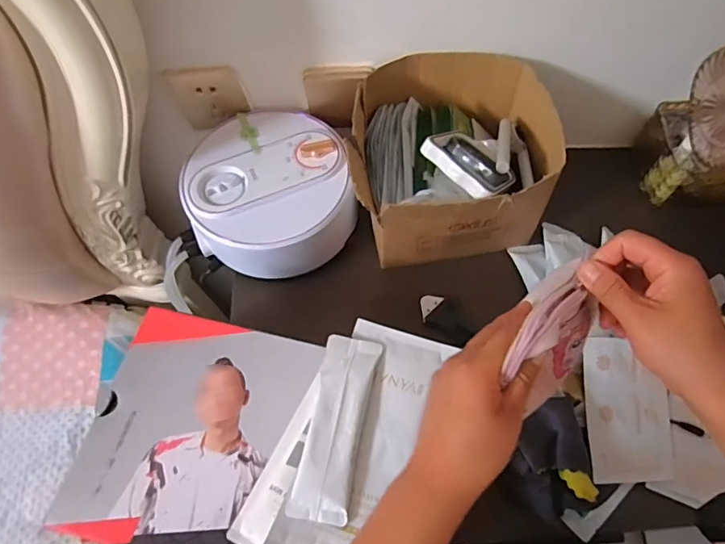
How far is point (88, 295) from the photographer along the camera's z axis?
806 mm

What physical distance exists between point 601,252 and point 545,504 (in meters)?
0.27

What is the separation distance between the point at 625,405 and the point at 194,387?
449 mm

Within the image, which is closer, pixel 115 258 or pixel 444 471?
pixel 444 471

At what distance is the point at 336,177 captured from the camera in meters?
0.58

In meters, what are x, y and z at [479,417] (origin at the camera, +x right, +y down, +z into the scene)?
(0.072, 0.089, 0.282)

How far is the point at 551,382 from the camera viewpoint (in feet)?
1.17

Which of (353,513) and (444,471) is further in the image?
(353,513)

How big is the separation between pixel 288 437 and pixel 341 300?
0.681 feet

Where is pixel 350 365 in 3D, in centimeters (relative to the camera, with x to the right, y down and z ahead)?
(-0.9, 8.8, 44.8)

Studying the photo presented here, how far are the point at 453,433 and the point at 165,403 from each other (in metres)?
0.30

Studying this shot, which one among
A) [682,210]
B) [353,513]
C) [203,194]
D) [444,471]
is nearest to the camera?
[444,471]

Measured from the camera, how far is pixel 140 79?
19.52 inches

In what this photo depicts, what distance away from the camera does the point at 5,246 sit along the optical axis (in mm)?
643

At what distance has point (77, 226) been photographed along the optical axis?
0.67 metres

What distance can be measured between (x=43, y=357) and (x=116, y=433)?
0.43 meters

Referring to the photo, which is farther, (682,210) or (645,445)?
(682,210)

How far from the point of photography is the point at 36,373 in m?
0.78

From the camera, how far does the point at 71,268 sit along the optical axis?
0.73 meters

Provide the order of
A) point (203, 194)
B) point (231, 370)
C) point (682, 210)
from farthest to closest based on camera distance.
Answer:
1. point (682, 210)
2. point (203, 194)
3. point (231, 370)

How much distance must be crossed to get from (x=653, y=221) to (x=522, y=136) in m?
0.24

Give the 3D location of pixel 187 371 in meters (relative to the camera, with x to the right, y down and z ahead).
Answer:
(-0.163, 0.096, 0.472)

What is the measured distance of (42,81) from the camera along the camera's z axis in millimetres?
479
